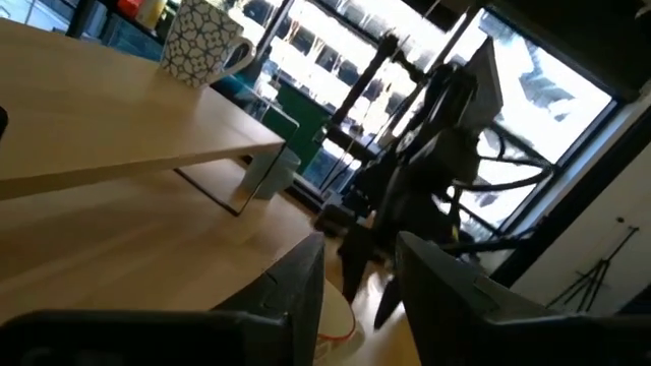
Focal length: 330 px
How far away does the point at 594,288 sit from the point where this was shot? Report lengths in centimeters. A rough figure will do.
268 cm or so.

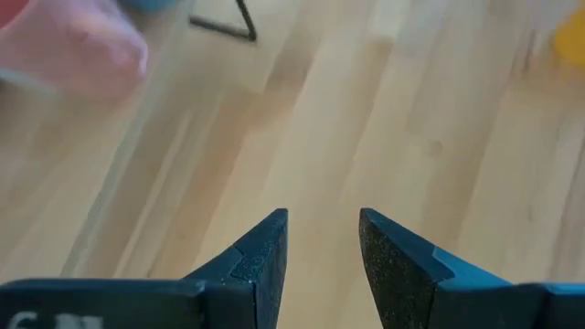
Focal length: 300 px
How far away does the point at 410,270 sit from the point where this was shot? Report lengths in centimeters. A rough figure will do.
7 cm or so.

